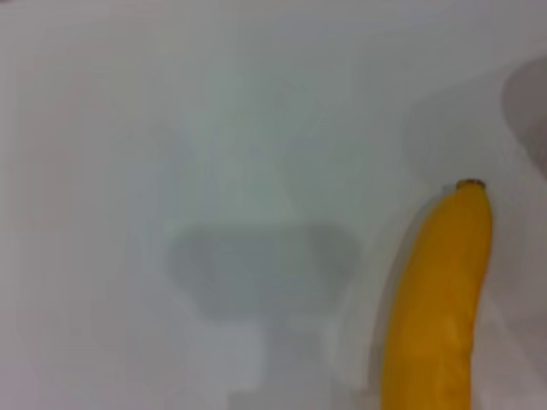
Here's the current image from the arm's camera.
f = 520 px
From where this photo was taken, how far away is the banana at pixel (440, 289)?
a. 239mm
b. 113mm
a
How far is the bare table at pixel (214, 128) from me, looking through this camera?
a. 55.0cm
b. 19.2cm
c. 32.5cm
c
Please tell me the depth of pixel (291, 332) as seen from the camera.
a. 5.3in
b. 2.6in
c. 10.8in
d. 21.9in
c
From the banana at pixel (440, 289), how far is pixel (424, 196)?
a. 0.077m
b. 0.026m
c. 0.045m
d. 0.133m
a
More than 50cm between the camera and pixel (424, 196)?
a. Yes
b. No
b
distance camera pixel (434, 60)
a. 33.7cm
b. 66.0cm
a
